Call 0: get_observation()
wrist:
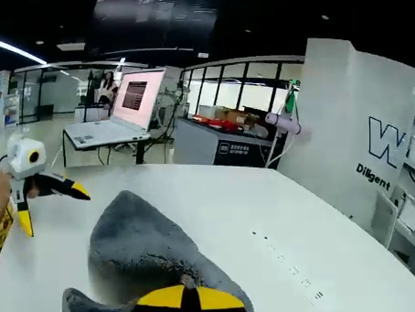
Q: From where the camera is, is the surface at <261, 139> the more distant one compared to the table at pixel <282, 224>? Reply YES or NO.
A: YES
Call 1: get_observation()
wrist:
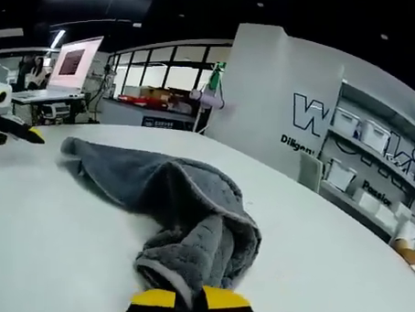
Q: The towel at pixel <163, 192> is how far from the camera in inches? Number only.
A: 10.5
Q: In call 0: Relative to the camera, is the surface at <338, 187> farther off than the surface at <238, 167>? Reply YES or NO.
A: YES
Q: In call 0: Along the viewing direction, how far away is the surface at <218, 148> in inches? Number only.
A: 90.4
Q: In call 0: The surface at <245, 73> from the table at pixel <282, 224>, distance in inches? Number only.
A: 173.6
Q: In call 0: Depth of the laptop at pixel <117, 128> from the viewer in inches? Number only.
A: 26.8
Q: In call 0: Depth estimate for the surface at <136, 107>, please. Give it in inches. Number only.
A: 26.9
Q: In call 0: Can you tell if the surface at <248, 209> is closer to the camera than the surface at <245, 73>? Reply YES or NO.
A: YES
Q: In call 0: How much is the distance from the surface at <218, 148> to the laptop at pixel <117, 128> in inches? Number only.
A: 66.3
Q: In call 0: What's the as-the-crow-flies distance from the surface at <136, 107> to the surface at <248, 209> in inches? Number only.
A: 21.3
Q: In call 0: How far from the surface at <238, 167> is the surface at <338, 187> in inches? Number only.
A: 74.1
